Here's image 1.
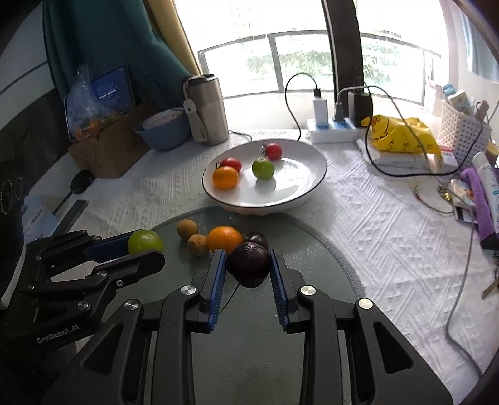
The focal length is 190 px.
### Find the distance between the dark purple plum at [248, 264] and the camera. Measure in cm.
From where the picture was taken, the dark purple plum at [248, 264] is about 10.8 centimeters away.

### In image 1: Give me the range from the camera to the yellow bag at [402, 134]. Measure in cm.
The yellow bag at [402, 134] is at a depth of 20.8 centimeters.

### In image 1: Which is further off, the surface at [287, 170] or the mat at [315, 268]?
Checking the surface at [287, 170] against the mat at [315, 268], the farther from the camera turns out to be the surface at [287, 170].

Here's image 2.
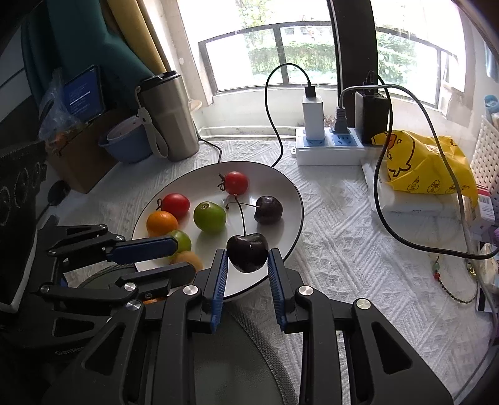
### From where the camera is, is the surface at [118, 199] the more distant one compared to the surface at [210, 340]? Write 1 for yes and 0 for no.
1

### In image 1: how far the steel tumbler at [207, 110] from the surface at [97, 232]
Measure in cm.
A string stretched from the steel tumbler at [207, 110] to the surface at [97, 232] would measure 33.0 centimeters.

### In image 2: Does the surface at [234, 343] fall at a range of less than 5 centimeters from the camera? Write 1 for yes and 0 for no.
0

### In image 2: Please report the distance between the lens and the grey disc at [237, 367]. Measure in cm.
Looking through the camera, the grey disc at [237, 367] is about 10.2 centimeters away.

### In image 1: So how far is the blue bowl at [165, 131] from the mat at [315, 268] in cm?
From the blue bowl at [165, 131] to the mat at [315, 268] it is 41.9 centimeters.

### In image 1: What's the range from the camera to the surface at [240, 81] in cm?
Seen from the camera, the surface at [240, 81] lies at a depth of 167.5 centimeters.

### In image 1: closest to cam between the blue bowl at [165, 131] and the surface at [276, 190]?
Of the blue bowl at [165, 131] and the surface at [276, 190], the lower depth value goes to the surface at [276, 190].

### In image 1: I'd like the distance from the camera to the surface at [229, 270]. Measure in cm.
Measured from the camera, the surface at [229, 270] is 11.8 centimeters away.

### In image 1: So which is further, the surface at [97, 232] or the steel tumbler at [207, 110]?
Of the surface at [97, 232] and the steel tumbler at [207, 110], the one farther from the camera is the steel tumbler at [207, 110].

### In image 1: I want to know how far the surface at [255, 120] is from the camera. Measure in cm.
From the lens, the surface at [255, 120] is about 183.2 centimeters away.

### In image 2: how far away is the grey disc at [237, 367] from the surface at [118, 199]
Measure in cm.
Measured in 3D, the distance from the surface at [118, 199] to the grey disc at [237, 367] is 32.2 centimeters.

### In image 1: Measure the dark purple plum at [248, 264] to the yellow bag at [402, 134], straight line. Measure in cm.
The Euclidean distance from the dark purple plum at [248, 264] to the yellow bag at [402, 134] measures 29.5 centimeters.

